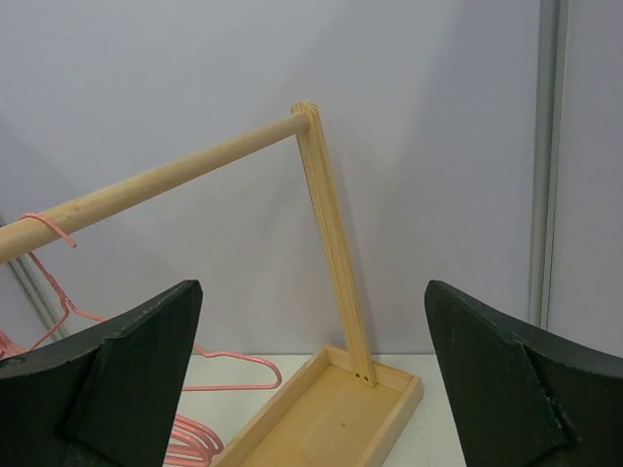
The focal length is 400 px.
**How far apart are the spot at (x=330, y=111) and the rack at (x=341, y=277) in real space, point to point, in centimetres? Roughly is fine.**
29 centimetres

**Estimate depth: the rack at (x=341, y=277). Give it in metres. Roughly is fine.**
0.71 metres

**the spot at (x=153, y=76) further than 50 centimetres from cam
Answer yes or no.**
Yes

